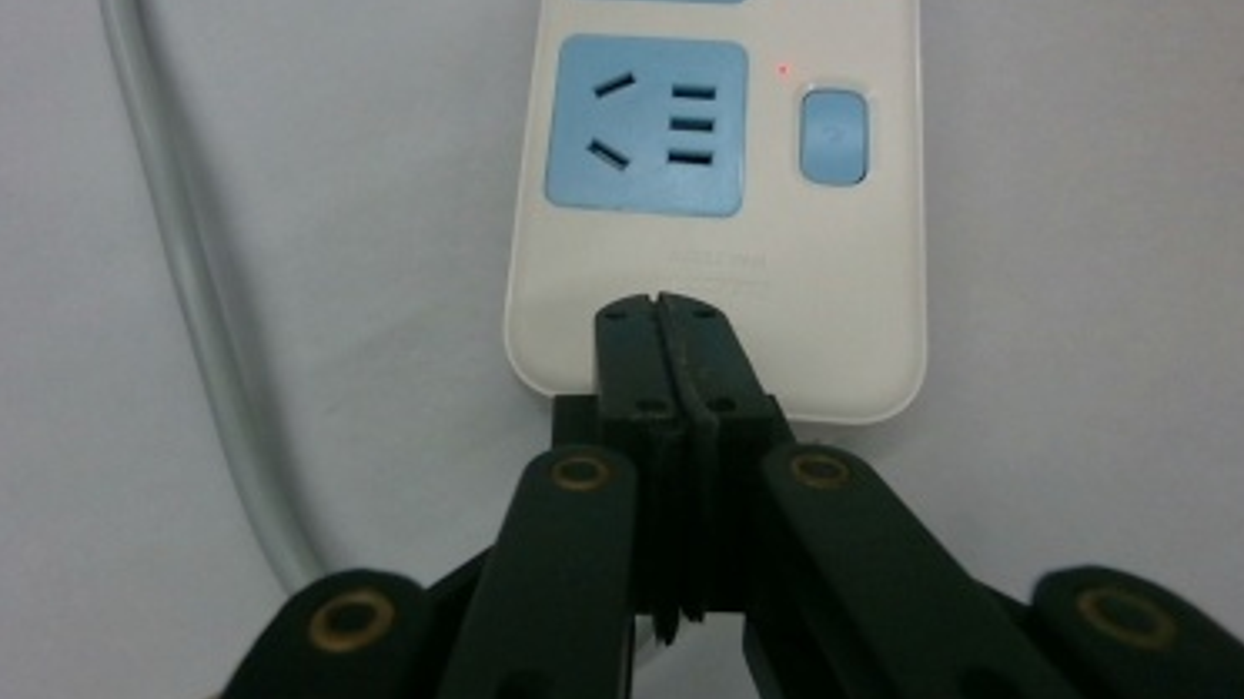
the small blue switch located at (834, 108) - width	0.4 in
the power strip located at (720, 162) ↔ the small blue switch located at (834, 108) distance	0.9 in
